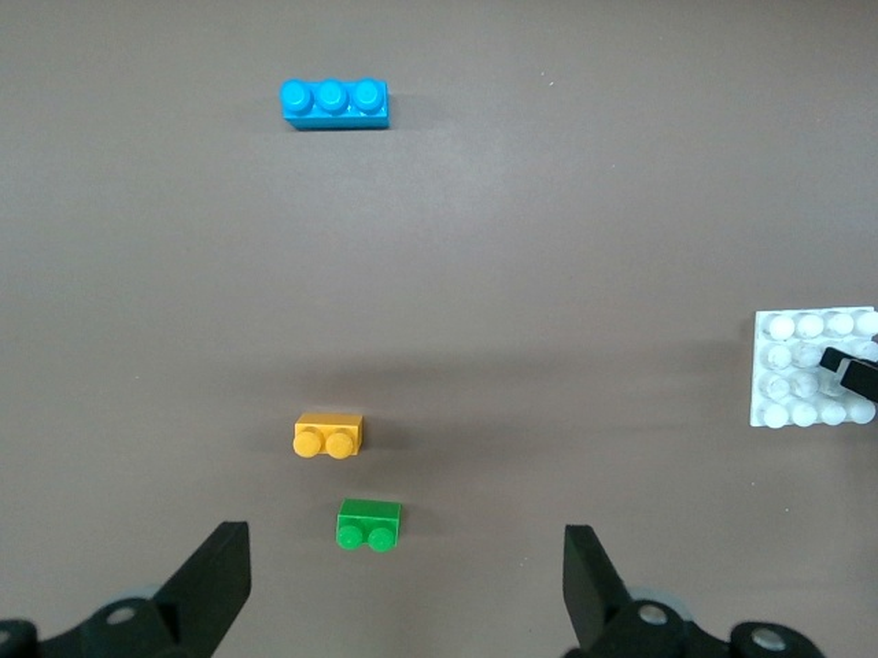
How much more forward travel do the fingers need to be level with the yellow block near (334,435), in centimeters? Looks like 34.9 centimeters.
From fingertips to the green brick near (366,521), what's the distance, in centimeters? It's 40.2 centimeters.
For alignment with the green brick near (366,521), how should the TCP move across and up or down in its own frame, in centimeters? The in-plane displacement from the gripper axis to the green brick near (366,521) amounts to 6.8 centimeters to the left and 16.0 centimeters down.
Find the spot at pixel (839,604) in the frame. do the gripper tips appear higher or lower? In the frame, the gripper tips appear higher than the spot at pixel (839,604).
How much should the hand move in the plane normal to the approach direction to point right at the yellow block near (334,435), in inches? Go 3.8 inches to the left and 2.6 inches down.
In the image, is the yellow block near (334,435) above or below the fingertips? In the image, the yellow block near (334,435) is above the fingertips.
